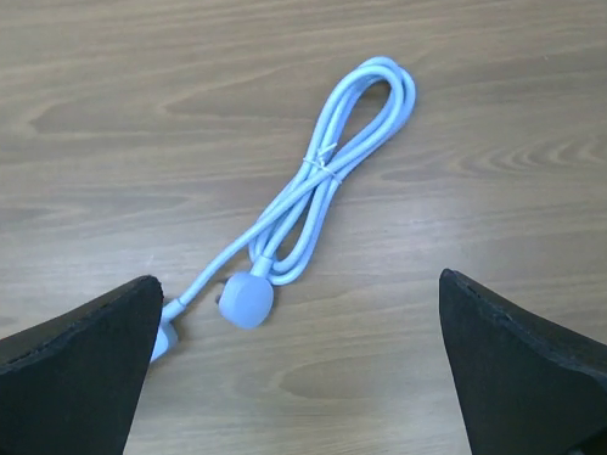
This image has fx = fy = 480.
* **range to the surface at column 454, row 129:** 35.3 cm
* **depth of the surface at column 409, row 82:** 33.8 cm
* **the surface at column 107, row 343 camera range:** 11.4 cm
* **range to the surface at column 265, row 52:** 37.1 cm
* **the surface at column 377, row 309 depth value:** 34.2 cm
* **range to the surface at column 230, row 394:** 34.4 cm
* **the surface at column 516, row 378 z distance from camera:** 9.1 cm
